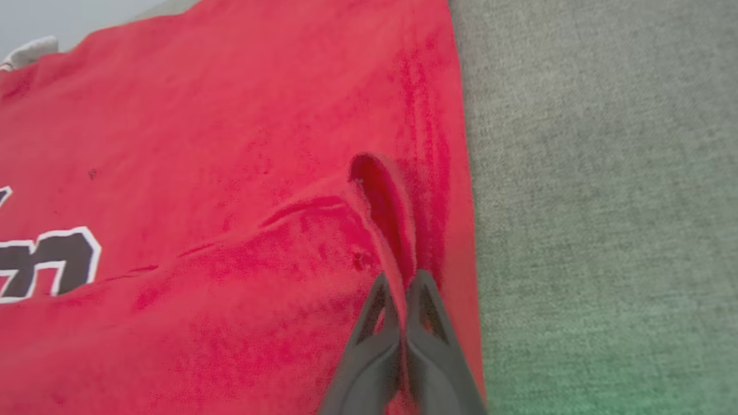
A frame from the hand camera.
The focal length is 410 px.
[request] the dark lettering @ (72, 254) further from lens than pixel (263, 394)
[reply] yep
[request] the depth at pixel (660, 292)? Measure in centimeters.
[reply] 9.1 cm, roughly.
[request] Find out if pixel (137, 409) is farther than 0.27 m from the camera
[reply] nope
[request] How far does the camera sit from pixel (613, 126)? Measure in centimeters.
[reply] Estimated at 11.3 cm.
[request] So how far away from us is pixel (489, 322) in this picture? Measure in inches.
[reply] It's 4.1 in away.
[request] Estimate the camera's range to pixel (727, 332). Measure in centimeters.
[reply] Close to 8.4 cm.
